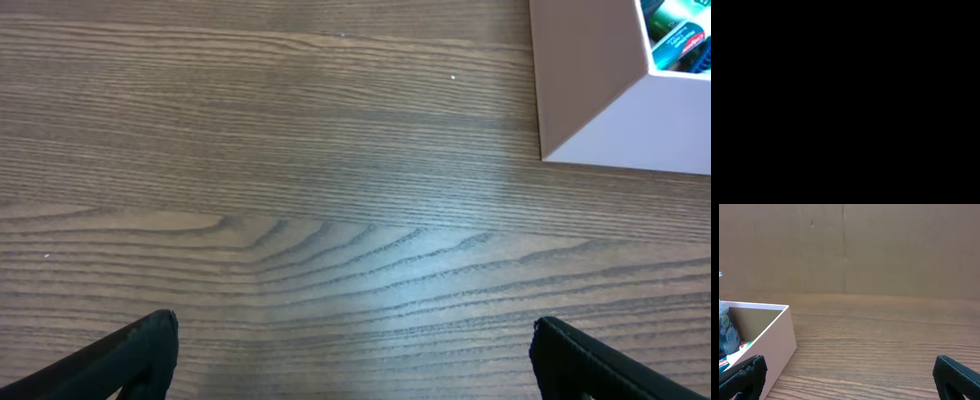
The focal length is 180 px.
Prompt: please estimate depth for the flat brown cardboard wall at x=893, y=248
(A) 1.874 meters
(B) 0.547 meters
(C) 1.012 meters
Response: B

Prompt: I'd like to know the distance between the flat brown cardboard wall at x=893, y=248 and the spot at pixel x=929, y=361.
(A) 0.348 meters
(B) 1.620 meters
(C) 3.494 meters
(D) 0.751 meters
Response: A

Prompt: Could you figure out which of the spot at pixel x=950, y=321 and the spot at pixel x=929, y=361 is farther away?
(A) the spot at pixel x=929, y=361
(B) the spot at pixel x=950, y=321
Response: B

